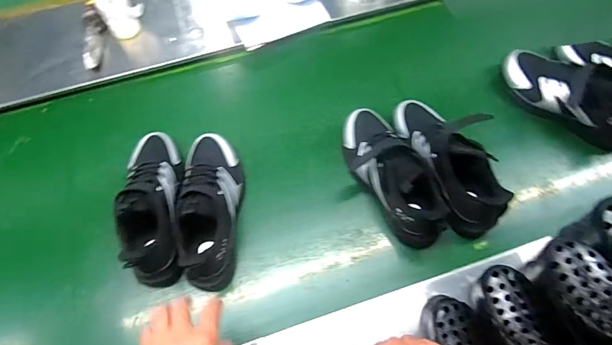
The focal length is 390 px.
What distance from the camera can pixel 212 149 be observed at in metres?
0.689

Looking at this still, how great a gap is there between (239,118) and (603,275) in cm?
62.4

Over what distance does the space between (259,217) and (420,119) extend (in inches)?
13.31

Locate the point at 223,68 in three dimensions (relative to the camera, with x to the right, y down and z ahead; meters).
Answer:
(-0.171, -0.214, 0.808)

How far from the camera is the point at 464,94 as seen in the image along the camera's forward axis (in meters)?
0.820

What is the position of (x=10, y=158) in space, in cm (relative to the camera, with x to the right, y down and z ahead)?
(-56.6, -2.6, 74.8)

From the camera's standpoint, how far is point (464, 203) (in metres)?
0.627

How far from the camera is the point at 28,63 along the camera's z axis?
820 mm

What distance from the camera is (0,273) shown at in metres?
0.669

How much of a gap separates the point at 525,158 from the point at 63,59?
0.975 metres

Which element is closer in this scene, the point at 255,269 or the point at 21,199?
the point at 255,269

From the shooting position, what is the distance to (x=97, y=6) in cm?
76.2

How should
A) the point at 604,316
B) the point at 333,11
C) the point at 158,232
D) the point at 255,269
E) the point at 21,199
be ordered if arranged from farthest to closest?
1. the point at 333,11
2. the point at 21,199
3. the point at 255,269
4. the point at 158,232
5. the point at 604,316

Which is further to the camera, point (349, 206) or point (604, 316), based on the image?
point (349, 206)

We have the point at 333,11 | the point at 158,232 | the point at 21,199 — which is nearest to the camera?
the point at 158,232

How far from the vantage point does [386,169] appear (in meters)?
0.632

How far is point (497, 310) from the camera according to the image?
1.588ft

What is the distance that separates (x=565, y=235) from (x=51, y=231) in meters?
0.863

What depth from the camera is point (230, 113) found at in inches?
31.08

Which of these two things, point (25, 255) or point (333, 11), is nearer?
point (25, 255)

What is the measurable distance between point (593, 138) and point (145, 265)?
81.3cm

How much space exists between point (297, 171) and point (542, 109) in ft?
1.594

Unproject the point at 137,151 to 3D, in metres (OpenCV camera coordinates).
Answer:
(-0.299, -0.037, 0.692)
